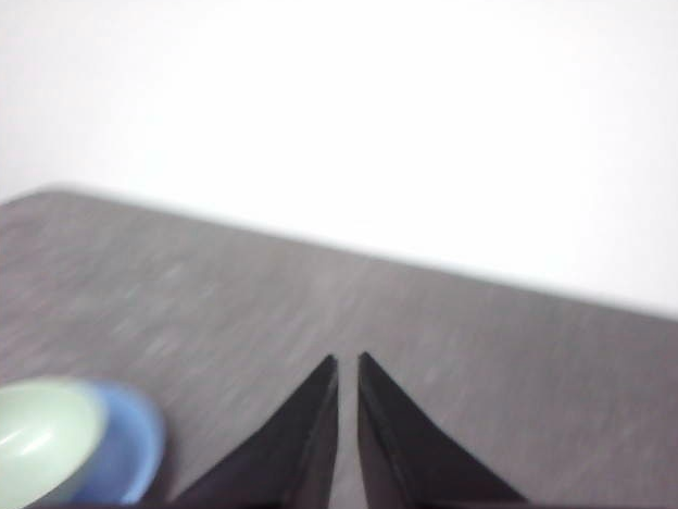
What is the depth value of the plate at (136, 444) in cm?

44.2 centimetres, roughly.

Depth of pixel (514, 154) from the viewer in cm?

It's about 71.5 centimetres away.

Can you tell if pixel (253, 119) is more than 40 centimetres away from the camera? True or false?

True

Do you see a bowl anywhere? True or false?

True

